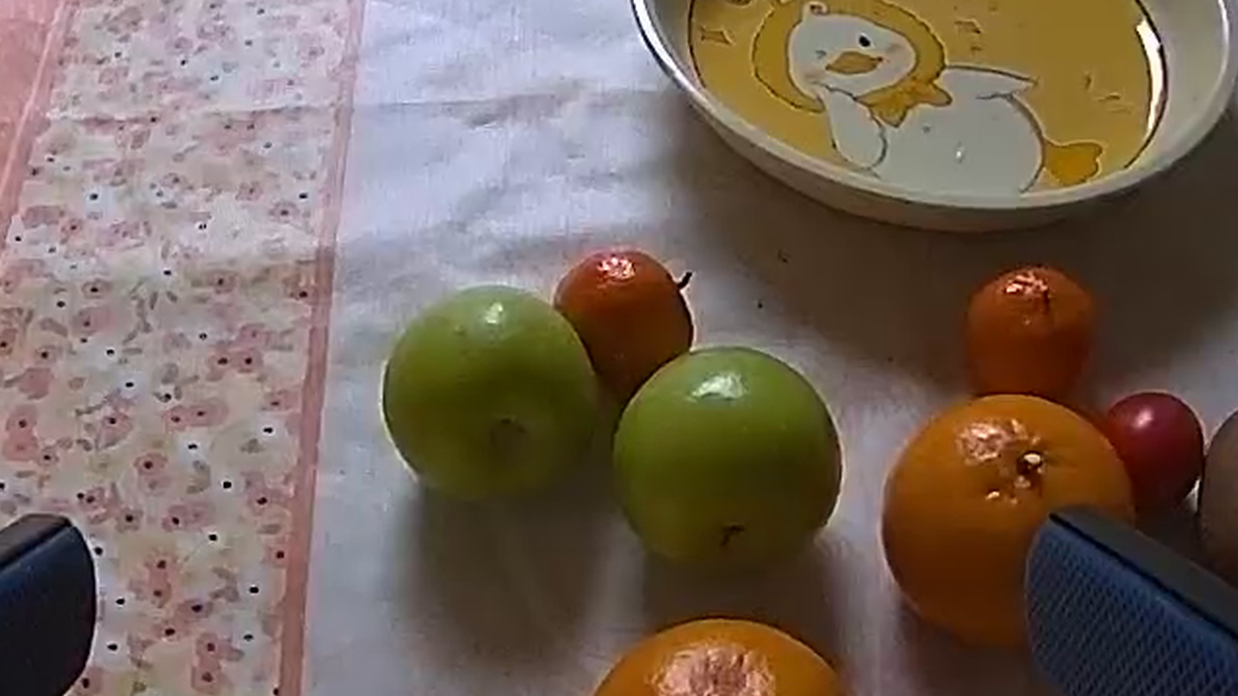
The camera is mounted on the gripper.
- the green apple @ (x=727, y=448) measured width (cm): 5.4
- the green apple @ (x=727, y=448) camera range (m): 0.328
